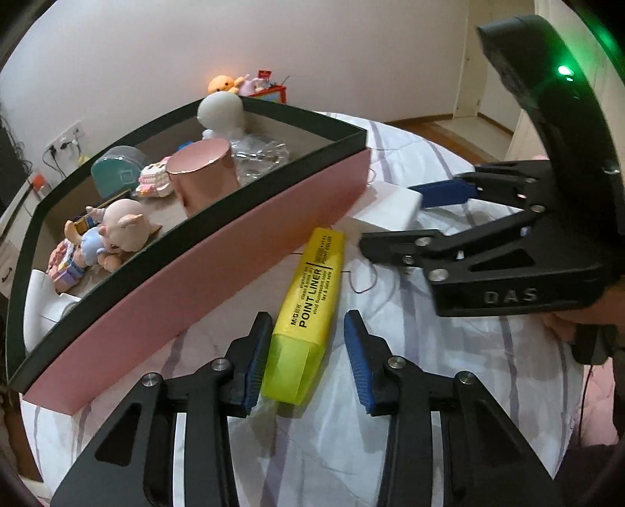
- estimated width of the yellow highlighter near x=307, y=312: 0.024 m
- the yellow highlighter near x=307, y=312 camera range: 0.111 m
